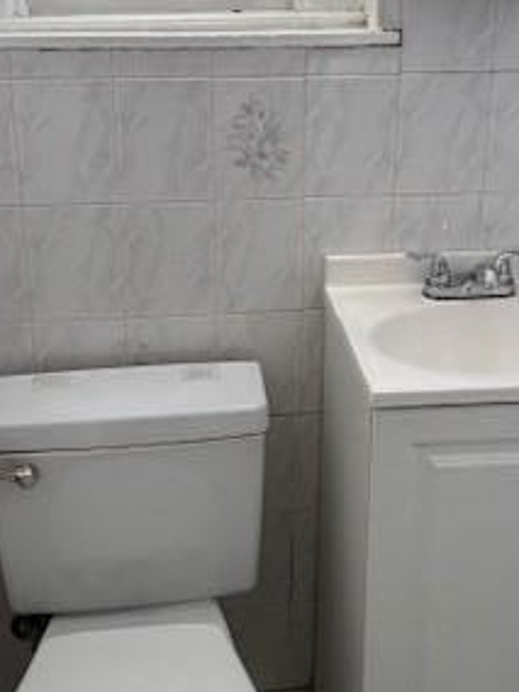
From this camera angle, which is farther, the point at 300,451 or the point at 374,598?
the point at 300,451

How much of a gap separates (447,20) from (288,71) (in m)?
0.27

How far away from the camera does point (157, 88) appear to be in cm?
182

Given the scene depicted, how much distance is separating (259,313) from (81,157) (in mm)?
397

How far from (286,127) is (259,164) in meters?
0.07

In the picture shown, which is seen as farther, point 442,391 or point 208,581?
point 208,581

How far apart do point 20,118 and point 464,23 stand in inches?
28.2

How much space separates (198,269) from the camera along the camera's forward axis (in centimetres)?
195

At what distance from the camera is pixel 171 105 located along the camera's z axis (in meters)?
1.83

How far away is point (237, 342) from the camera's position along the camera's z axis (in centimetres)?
201

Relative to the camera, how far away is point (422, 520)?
5.55 feet

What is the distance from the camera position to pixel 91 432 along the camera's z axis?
1778 millimetres

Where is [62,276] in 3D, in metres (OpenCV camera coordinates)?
(-0.32, -0.11, 1.93)

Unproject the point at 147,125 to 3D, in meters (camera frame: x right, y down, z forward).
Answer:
(-0.18, -0.35, 1.84)

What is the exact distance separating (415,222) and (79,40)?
2.04 ft

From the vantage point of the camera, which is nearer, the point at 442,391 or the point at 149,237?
the point at 442,391

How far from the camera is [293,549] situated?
218cm

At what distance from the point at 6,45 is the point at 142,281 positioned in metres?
0.43

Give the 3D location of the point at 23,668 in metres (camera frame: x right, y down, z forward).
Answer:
(-0.43, 0.59, 2.20)

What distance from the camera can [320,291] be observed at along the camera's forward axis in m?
1.99

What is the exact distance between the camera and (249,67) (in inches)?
71.8
